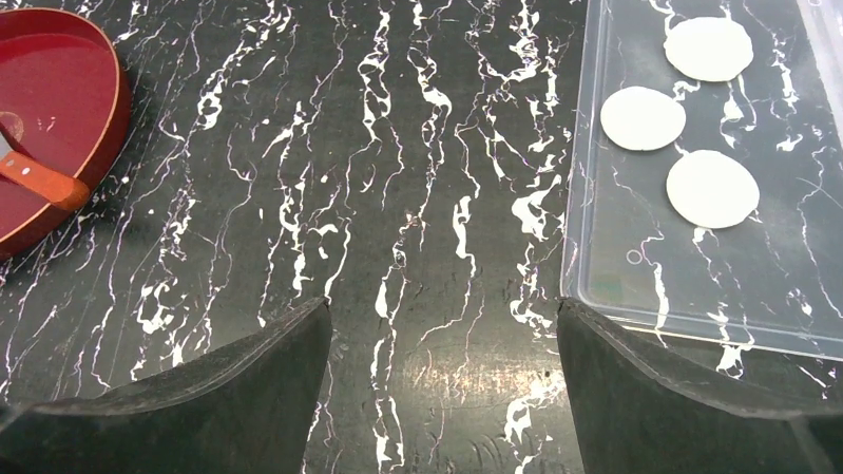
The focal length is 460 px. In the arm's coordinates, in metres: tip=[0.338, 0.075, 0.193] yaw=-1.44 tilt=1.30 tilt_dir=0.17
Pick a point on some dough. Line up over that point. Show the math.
Dough: at (712, 186)
Going straight down, the gripper lands at: (467, 382)
Error right in the image: about 0.189 m
Error up in the image: about 0.136 m
Image right, in the arm's axes = (cos(yaw), sin(yaw)) = (cos(-1.44), sin(-1.44)) = (0.130, -0.991)
Image up, in the arm's axes = (-sin(yaw), cos(yaw)) = (0.991, 0.130)
Move = error right * image right + error up * image up = 0.189 * (0.130, -0.991) + 0.136 * (0.991, 0.130) = (0.159, -0.170) m
Goal = tip + move = (0.338, 0.075) + (0.159, -0.170) = (0.497, -0.095) m
Length of the move = sqrt(0.159^2 + (-0.170)^2) = 0.233 m
Lined up before the move (within 0.02 m)? 0.233 >= 0.02, so no
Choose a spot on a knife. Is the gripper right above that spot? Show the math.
Knife: at (60, 188)
Going straight down, the gripper lands at: (467, 382)
Error right in the image: about -0.312 m
Error up in the image: about 0.146 m
Image right, in the arm's axes = (cos(yaw), sin(yaw)) = (cos(-1.44), sin(-1.44)) = (0.130, -0.991)
Image up, in the arm's axes = (-sin(yaw), cos(yaw)) = (0.991, 0.130)
Move = error right * image right + error up * image up = -0.312 * (0.130, -0.991) + 0.146 * (0.991, 0.130) = (0.104, 0.328) m
Goal = tip + move = (0.338, 0.075) + (0.104, 0.328) = (0.442, 0.403) m
Length of the move = sqrt(0.104^2 + 0.328^2) = 0.344 m
Lined up (within 0.02 m)? 0.344 >= 0.02, so no
